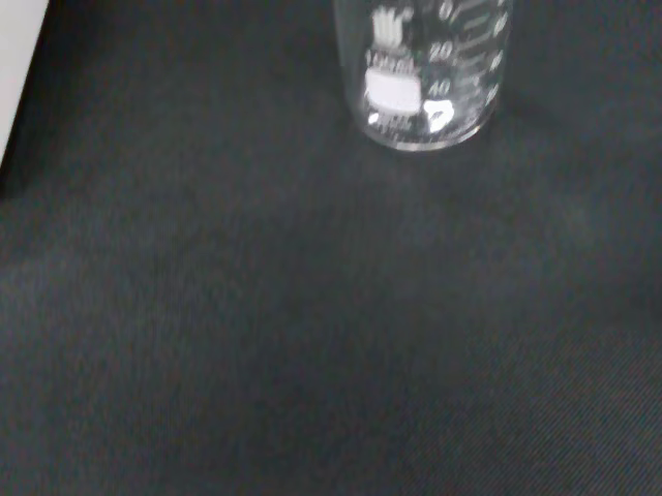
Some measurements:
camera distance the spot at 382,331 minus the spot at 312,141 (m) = -0.044
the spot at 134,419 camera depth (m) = 0.156
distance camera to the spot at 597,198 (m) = 0.182
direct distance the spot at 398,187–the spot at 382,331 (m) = 0.050
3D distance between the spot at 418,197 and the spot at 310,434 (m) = 0.077
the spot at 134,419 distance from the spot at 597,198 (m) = 0.138
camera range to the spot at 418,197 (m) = 0.188
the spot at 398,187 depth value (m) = 0.192
